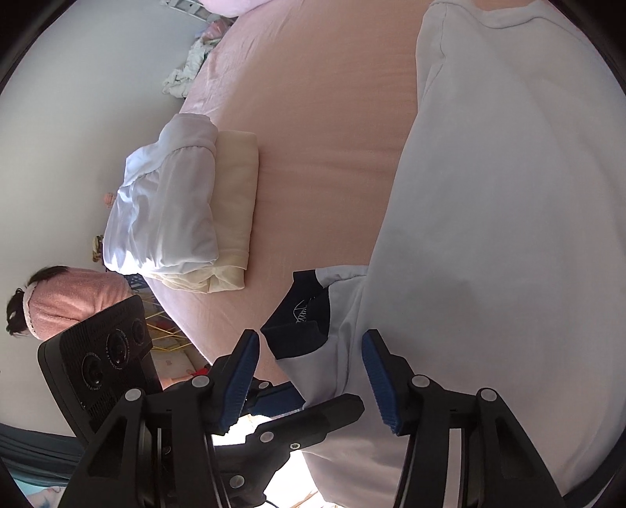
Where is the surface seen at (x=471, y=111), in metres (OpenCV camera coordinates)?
(0.096, -0.097, 0.098)

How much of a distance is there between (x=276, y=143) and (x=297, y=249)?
0.131 metres

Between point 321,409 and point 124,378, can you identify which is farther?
point 321,409

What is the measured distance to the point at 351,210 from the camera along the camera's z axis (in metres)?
0.175

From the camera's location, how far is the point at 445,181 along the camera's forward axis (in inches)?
4.25

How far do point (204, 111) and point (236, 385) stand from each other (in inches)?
22.65

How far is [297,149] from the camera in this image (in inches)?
8.58

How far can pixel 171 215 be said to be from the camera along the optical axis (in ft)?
0.566

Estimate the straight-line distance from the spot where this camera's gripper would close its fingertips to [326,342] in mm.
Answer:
6

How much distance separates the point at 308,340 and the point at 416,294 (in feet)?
0.196

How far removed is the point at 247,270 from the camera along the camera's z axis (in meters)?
0.244

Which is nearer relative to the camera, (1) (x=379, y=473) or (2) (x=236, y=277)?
(1) (x=379, y=473)

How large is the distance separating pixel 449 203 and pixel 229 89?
1.589 feet

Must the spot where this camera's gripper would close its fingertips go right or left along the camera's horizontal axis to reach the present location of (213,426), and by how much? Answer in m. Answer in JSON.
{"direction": "left", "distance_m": 0.033}

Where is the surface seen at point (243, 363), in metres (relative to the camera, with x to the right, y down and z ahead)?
(-0.029, 0.037, 0.091)

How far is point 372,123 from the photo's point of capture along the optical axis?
167 mm

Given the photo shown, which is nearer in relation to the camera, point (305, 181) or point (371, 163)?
point (371, 163)

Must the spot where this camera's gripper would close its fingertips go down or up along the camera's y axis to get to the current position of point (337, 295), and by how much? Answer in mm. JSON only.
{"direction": "up", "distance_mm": 23}

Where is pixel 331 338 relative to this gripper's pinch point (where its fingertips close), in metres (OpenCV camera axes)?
(0.009, 0.000, 0.001)

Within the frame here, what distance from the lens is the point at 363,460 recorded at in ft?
0.369

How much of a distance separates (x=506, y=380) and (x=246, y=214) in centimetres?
24.1

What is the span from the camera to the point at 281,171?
228 millimetres

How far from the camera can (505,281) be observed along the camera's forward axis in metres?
0.081

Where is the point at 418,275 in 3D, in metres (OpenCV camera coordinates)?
(0.051, 0.002, 0.111)

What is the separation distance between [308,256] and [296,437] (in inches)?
5.47

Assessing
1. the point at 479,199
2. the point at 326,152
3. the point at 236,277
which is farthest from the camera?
the point at 236,277

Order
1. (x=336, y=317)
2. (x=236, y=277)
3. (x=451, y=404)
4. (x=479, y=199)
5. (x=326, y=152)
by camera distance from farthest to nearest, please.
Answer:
(x=236, y=277), (x=326, y=152), (x=336, y=317), (x=479, y=199), (x=451, y=404)
